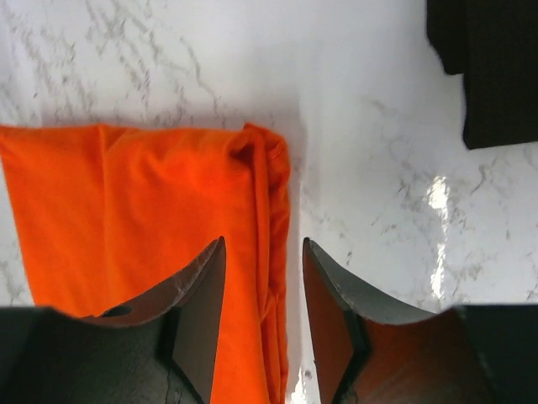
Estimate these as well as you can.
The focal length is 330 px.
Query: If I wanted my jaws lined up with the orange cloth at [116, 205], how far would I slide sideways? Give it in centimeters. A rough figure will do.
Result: 9 cm left, approximately.
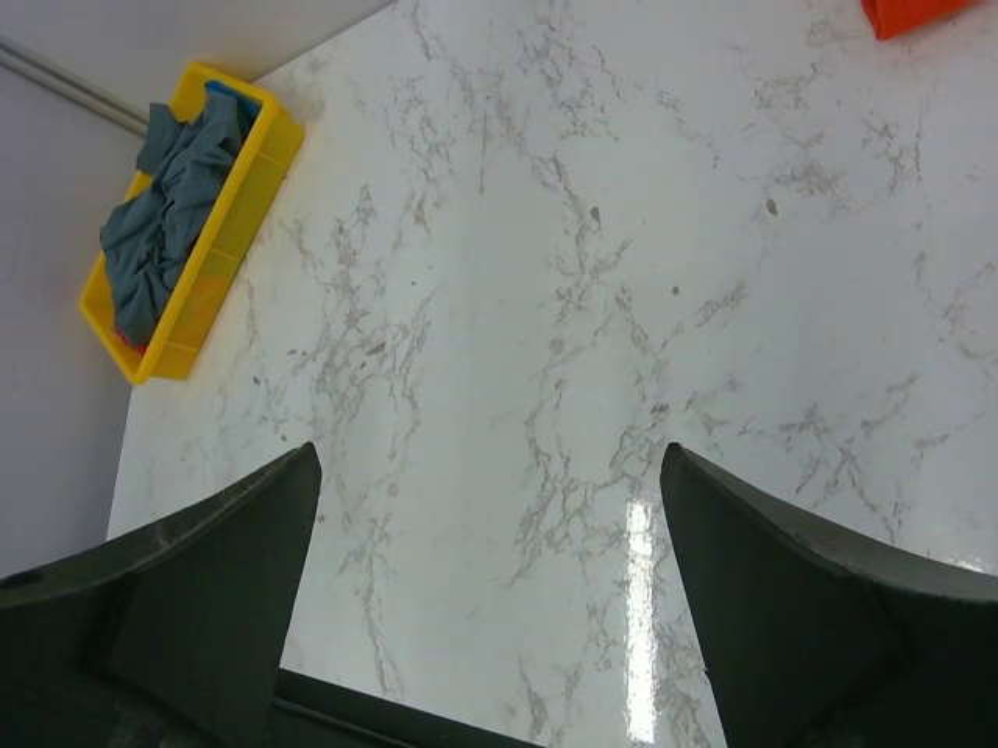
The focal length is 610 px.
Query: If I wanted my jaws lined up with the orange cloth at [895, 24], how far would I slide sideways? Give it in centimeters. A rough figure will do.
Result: 24 cm right, approximately.
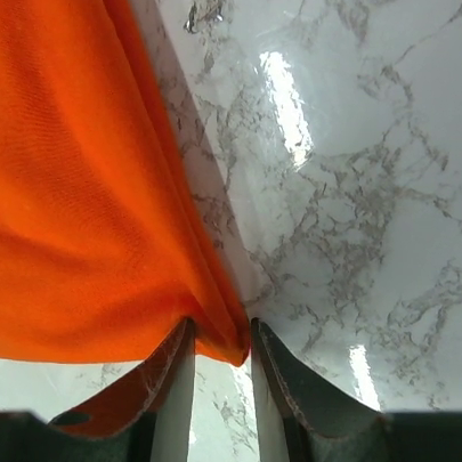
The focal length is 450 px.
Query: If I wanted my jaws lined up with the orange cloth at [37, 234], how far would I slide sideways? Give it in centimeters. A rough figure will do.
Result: 6 cm left, approximately.
